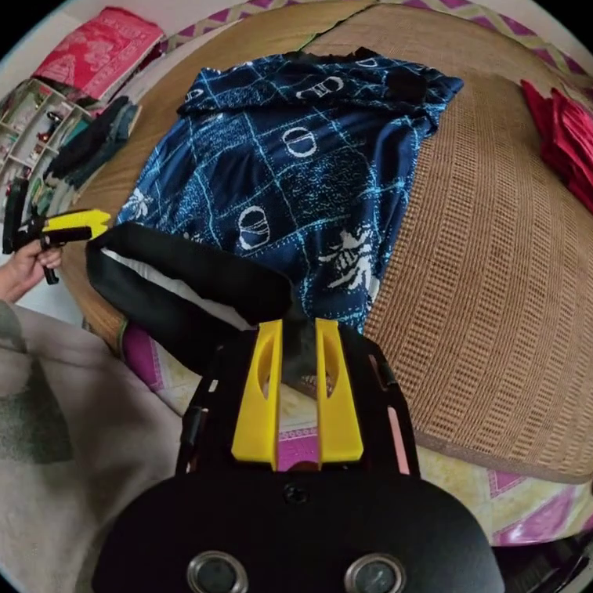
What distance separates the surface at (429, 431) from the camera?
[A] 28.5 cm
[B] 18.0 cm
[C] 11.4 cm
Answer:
[B] 18.0 cm
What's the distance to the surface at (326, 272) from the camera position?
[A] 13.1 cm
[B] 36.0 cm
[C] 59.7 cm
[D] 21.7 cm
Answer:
[D] 21.7 cm
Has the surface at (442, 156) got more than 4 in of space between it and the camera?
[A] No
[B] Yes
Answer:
[B] Yes
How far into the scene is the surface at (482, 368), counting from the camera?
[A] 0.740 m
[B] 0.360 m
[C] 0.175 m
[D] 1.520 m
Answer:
[C] 0.175 m
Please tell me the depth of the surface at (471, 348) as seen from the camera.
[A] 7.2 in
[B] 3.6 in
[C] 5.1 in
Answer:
[A] 7.2 in
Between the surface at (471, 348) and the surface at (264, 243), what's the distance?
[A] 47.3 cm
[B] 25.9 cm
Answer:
[B] 25.9 cm
